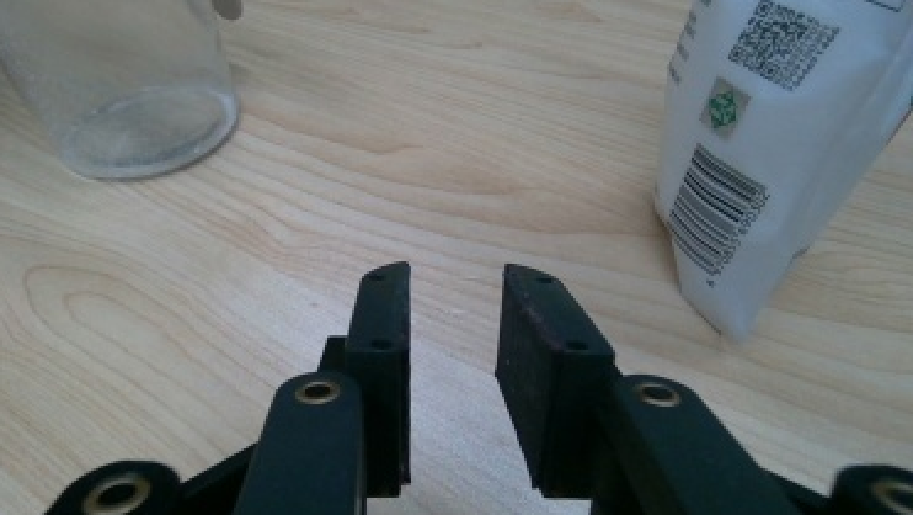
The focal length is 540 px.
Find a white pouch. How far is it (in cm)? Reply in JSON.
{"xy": [803, 70], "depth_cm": 12.2}
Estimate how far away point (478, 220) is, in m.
0.197
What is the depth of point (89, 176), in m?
0.213
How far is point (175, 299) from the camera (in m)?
0.173
